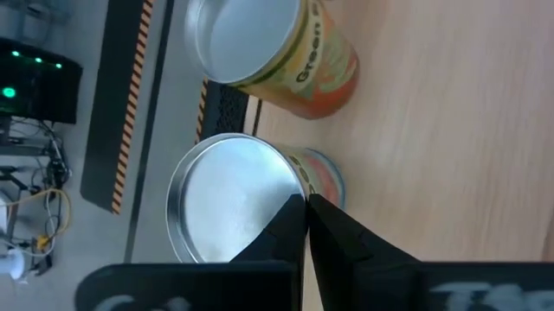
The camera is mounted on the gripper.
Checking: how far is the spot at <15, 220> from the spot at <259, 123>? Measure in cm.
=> 315.0 cm.
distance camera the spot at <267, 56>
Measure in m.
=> 0.123 m.
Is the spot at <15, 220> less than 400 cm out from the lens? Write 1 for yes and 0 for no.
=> 1
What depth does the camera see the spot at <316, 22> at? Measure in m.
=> 0.127 m.
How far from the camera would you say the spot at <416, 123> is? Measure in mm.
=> 186 mm.
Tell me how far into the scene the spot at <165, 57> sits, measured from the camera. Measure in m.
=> 1.557 m.
